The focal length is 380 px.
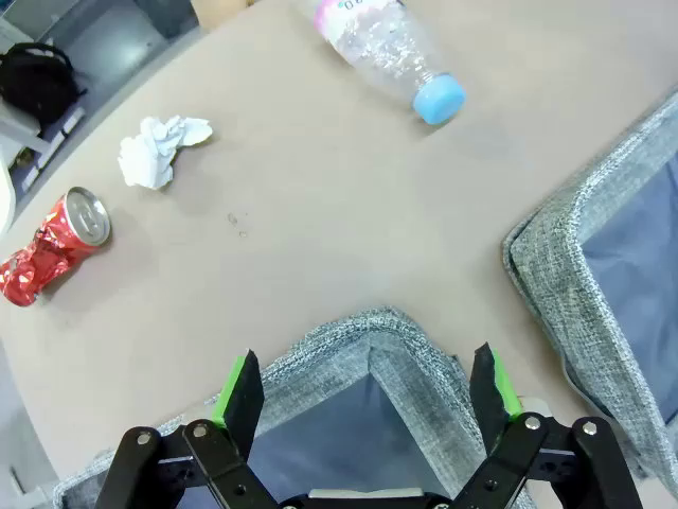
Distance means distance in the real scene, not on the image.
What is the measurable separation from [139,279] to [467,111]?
273mm

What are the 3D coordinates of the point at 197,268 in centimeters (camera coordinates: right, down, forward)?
(-10.4, 0.5, 26.3)

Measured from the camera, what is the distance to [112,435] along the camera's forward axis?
26.4cm

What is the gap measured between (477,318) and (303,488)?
0.162 meters

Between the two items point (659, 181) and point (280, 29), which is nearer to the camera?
point (659, 181)

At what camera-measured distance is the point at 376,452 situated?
0.225 m

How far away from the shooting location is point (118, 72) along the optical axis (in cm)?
142.8

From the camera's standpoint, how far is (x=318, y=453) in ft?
0.757

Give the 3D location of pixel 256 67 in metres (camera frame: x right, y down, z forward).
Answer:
(-0.068, -0.153, 0.274)

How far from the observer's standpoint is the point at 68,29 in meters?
1.557

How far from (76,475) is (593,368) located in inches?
12.13

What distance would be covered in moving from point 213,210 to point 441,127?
0.170m

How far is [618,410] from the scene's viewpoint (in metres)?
0.149

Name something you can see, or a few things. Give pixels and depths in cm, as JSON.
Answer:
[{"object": "bottle", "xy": [381, 40], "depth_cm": 21.8}, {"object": "crushed red can", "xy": [53, 244], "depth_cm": 23.7}, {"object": "white paper wad", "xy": [160, 148], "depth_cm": 25.0}]

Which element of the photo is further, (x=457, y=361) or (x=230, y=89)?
(x=230, y=89)

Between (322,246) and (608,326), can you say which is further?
(322,246)

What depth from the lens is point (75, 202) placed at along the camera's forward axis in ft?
0.799

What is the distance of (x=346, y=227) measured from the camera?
0.249 metres
